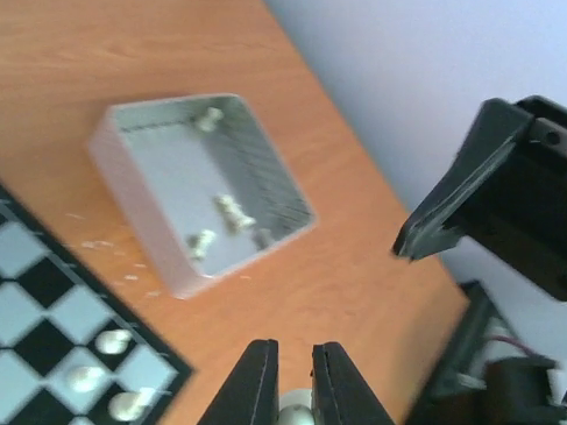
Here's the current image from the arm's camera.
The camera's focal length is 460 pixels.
Tell me how far into the scene the small silver tray near column 142, row 215 sits, measured from the camera.
Roughly 38.5 cm
Is pixel column 344, row 340 further away from the camera than pixel column 394, row 151? True or false?
False
Find out if pixel column 57, row 383 is farther than 57 cm from the camera
True or false?
False
From this vantage point, how far off is pixel column 82, row 340?
Roughly 31.5 cm
At what distance from the camera does pixel column 533, row 45 appear?
Roughly 62.0 cm
